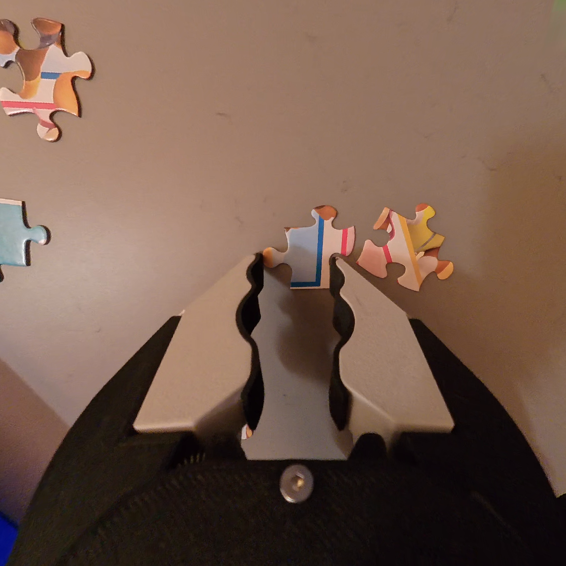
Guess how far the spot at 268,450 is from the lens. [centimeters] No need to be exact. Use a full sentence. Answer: The spot at 268,450 has a depth from the camera of 18 centimeters.
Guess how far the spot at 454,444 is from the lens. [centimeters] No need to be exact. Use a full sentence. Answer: The spot at 454,444 has a depth from the camera of 6 centimeters.
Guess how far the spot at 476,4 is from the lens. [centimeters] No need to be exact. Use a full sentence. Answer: The spot at 476,4 has a depth from the camera of 13 centimeters.
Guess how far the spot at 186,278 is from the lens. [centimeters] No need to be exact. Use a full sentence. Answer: The spot at 186,278 has a depth from the camera of 16 centimeters.
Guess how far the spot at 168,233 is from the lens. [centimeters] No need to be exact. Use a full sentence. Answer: The spot at 168,233 has a depth from the camera of 15 centimeters.
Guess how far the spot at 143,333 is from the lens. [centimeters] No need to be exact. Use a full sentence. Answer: The spot at 143,333 has a depth from the camera of 16 centimeters.
